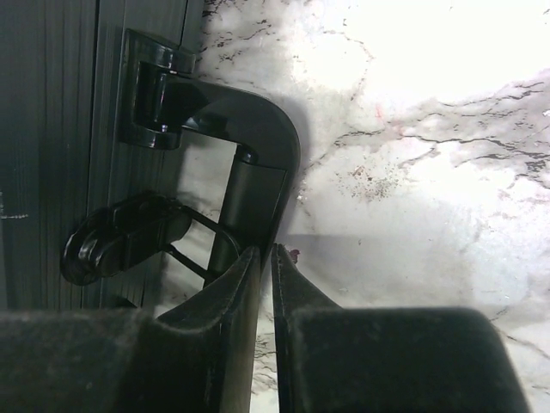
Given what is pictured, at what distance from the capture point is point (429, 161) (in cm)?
13.1

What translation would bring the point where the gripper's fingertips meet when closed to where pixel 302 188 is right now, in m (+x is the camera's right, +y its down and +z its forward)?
(0.017, -0.029, 0.005)

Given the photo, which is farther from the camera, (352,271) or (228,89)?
(352,271)

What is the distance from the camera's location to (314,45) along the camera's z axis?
0.440ft

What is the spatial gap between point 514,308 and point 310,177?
0.099m

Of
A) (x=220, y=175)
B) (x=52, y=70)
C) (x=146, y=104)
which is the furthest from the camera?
(x=220, y=175)

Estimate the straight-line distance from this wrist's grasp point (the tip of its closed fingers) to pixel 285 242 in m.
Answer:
0.019

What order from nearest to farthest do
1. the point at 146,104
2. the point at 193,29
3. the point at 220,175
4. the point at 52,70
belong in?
the point at 52,70 → the point at 146,104 → the point at 193,29 → the point at 220,175

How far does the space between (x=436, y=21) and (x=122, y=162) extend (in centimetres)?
12.4

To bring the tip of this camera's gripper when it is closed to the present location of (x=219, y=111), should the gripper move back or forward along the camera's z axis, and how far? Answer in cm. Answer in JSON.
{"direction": "back", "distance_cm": 2.9}

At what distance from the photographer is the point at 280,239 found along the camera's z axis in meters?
0.166

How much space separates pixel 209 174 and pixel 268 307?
7.7 cm

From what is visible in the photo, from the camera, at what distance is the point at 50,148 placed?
97 millimetres

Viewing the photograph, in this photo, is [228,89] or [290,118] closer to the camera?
[228,89]

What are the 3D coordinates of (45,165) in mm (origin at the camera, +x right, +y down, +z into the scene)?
(-68, -13, 98)

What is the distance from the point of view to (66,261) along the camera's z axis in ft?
0.387

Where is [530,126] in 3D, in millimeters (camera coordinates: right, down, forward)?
(88, -29, 116)

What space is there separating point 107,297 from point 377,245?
0.124 meters

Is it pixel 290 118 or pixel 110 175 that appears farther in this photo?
pixel 290 118

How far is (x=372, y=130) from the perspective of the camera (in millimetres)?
135

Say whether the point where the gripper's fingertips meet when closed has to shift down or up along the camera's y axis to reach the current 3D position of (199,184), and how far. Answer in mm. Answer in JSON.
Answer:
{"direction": "up", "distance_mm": 32}

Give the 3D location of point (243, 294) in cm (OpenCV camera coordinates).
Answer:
(-1.0, 2.6, 10.3)

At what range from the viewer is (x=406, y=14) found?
12.0cm

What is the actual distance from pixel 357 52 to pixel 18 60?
108 millimetres

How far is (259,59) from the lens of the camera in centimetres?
14.4

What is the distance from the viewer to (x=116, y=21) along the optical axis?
0.100 metres

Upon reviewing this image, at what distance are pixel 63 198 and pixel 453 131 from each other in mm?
139
